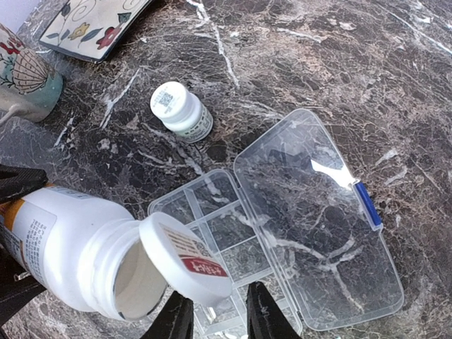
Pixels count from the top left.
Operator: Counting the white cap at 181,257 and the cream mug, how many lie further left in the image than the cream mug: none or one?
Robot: None.
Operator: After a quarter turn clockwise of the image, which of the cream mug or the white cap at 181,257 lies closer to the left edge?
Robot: The white cap.
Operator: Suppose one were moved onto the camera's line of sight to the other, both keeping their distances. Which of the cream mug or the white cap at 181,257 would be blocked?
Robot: The cream mug.
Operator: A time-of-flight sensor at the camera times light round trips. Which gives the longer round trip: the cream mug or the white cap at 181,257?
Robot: The cream mug.
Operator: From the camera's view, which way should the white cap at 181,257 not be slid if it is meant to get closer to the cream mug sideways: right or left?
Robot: Right.
